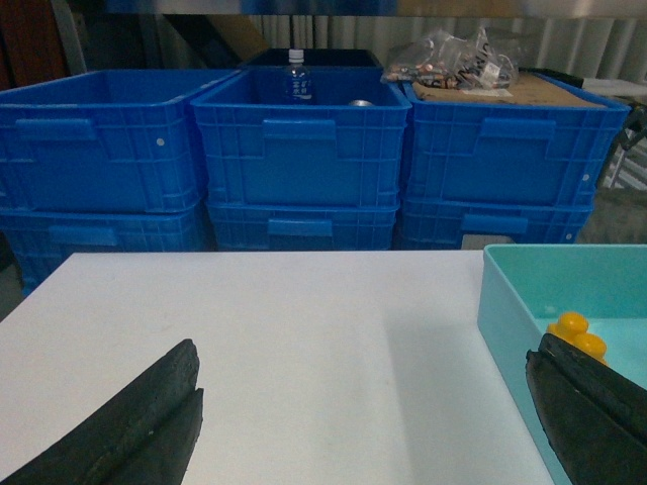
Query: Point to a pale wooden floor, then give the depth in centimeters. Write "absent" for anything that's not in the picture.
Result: absent
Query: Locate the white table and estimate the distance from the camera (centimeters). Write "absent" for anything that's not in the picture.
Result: (304, 323), 48 cm
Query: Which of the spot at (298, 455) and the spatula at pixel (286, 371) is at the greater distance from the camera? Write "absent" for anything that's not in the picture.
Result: absent
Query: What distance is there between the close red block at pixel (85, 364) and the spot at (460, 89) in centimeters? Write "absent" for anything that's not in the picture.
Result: absent
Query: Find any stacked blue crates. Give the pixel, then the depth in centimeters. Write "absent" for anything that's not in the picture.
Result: (304, 152), 59 cm
